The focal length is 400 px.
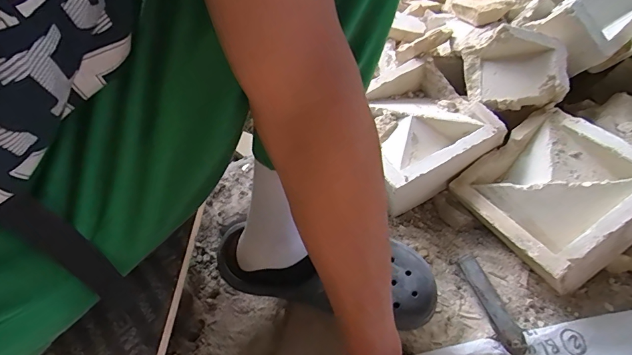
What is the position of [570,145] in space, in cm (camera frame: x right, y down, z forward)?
(36.7, -4.6, 56.9)

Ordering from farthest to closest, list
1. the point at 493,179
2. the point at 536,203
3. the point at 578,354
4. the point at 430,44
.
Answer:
the point at 430,44 > the point at 493,179 > the point at 536,203 > the point at 578,354

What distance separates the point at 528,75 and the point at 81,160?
1.951 ft

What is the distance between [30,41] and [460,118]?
0.561m

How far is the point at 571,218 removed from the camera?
0.515 meters

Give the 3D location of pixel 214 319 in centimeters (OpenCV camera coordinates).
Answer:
(-13.9, 19.5, 54.0)

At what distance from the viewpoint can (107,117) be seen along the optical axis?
0.937 ft

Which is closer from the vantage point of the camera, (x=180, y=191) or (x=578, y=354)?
(x=180, y=191)

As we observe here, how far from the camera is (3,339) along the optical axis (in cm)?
28.2

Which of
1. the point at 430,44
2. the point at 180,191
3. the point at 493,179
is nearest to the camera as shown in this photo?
the point at 180,191

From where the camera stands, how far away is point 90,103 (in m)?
0.282

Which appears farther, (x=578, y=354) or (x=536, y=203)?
(x=536, y=203)

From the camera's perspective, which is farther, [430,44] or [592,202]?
[430,44]

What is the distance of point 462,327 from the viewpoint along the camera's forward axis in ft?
1.657

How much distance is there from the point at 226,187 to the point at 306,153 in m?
0.393

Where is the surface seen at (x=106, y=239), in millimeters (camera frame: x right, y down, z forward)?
(-172, 51, 325)

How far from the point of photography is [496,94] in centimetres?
58.8

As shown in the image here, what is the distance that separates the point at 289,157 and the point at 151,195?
0.506 ft

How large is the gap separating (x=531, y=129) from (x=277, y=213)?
0.420m

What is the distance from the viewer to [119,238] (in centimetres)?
33.3

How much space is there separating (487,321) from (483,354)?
0.141ft

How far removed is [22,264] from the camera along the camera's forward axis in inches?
11.30

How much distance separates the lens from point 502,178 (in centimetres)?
59.7
